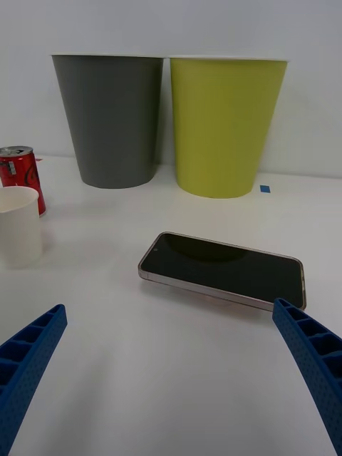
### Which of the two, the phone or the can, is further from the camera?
can

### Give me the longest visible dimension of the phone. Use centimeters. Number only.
16.3

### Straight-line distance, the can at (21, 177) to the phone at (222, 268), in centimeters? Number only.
31.2

